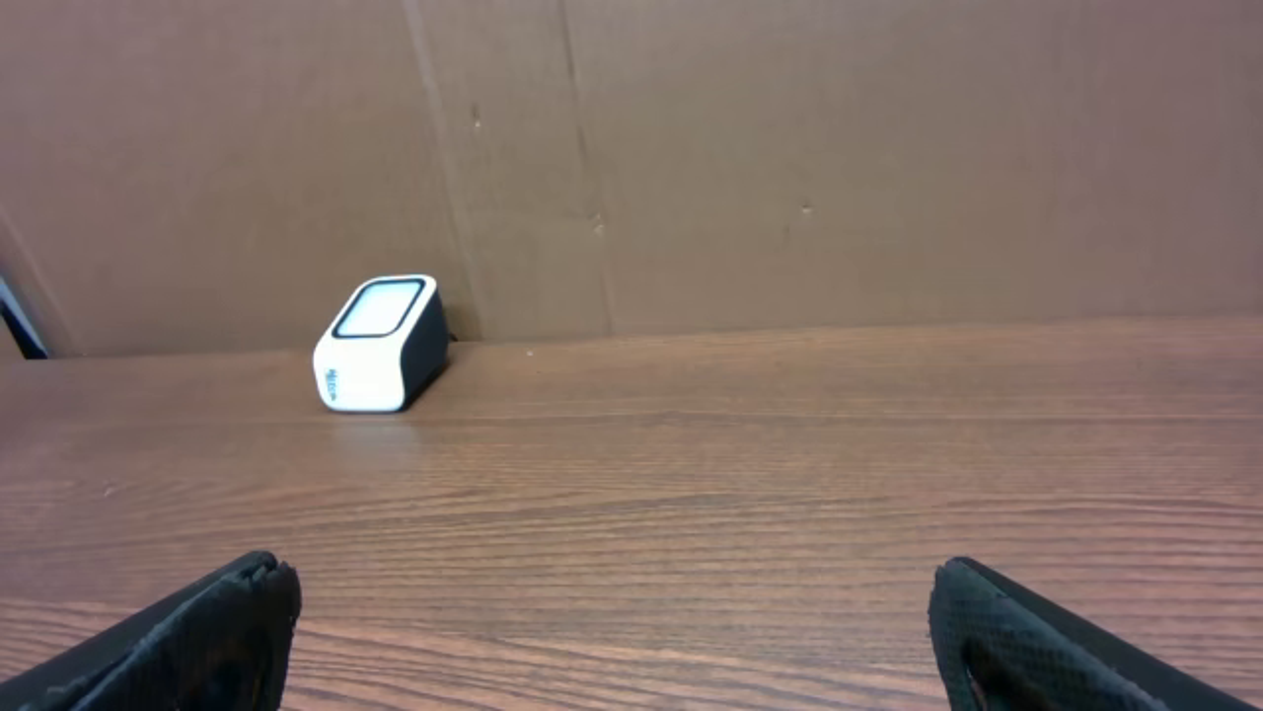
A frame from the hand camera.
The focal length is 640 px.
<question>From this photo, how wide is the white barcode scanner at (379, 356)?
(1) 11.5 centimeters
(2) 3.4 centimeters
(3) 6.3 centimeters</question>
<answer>(1)</answer>
